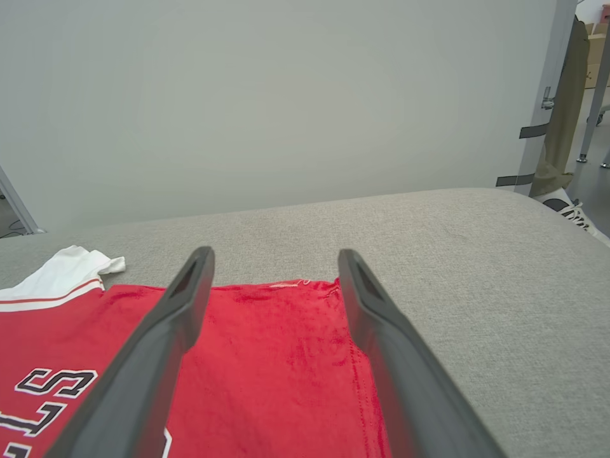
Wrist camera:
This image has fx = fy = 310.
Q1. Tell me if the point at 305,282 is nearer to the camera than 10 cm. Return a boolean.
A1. False

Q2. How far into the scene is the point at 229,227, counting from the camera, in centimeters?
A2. About 43.8 cm.

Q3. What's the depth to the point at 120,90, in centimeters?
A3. Approximately 58.2 cm.

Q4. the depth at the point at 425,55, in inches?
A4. Roughly 21.2 in from the viewpoint.

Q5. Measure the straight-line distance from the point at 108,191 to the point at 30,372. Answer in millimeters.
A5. 575 mm

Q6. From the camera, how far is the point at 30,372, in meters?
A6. That's 0.238 m.

